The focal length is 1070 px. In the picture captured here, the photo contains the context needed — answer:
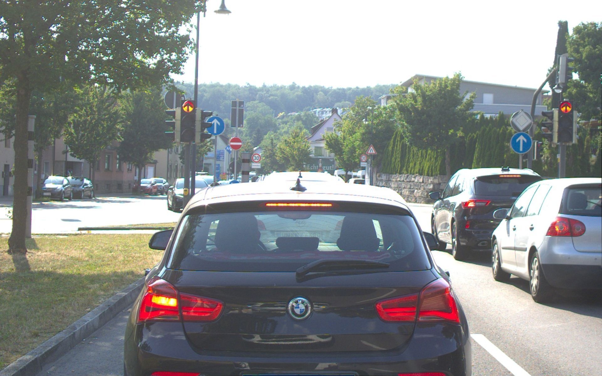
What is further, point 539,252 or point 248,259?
point 539,252

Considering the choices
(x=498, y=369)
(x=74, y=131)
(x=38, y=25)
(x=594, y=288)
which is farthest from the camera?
(x=74, y=131)

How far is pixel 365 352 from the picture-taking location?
485 cm

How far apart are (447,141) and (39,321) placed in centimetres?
5278

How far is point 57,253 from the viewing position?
1807 centimetres

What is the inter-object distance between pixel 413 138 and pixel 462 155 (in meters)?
11.3

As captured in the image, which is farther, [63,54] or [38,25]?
[63,54]

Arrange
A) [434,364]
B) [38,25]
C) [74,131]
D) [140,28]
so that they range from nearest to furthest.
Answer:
[434,364]
[38,25]
[140,28]
[74,131]

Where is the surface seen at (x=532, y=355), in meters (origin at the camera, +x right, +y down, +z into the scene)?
(1.96, 1.43, 9.00)

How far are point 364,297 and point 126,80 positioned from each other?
12.5m

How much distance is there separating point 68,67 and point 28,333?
7992mm

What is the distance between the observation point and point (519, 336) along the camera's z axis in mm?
10165

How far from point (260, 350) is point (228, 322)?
0.19 metres

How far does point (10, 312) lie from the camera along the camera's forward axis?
34.4ft

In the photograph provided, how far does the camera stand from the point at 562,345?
9618 millimetres

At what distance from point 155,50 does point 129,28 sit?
5.28 ft

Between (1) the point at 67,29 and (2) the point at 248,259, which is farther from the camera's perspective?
(1) the point at 67,29

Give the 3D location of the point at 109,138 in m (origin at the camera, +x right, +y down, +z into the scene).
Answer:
(-13.62, -3.25, 77.26)

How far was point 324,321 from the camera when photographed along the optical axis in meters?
4.90

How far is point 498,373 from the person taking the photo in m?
8.25

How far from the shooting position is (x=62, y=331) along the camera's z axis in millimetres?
9326

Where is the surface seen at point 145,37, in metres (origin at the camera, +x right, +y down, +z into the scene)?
(-2.26, -2.16, 15.84)

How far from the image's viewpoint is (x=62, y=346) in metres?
8.56
